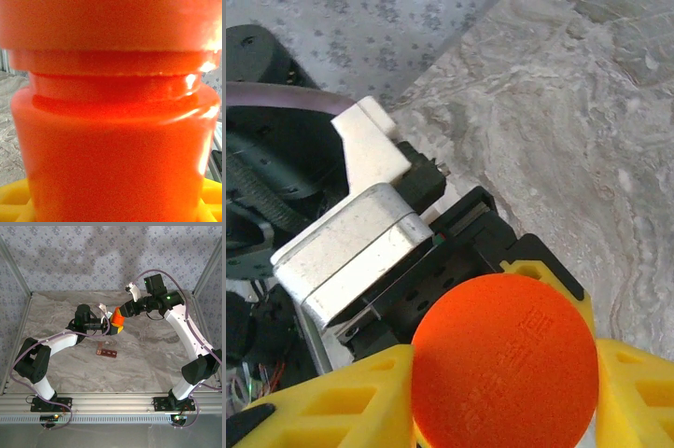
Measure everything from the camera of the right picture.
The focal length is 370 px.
(1) Please say distance from gripper finger tip until the cap at (503, 359).
Solution: 0.006m
